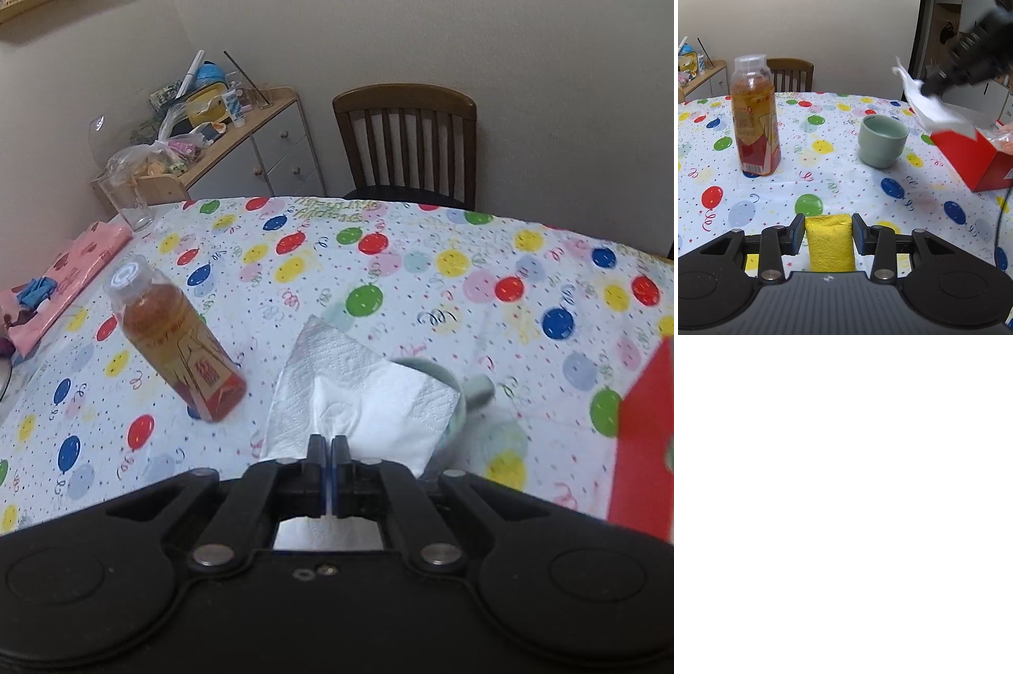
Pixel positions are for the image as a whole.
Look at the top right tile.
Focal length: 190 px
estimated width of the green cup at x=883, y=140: 78 millimetres
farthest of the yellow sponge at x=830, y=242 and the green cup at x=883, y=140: the green cup
